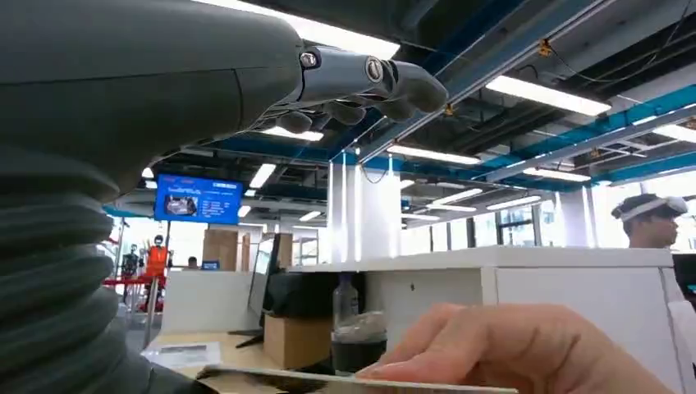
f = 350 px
real distance pixel (280, 364) to pixel (194, 364):
0.213 m.
range to pixel (194, 364):
0.852 m.
pixel (280, 364) distance from viewpoint:
0.838 m.
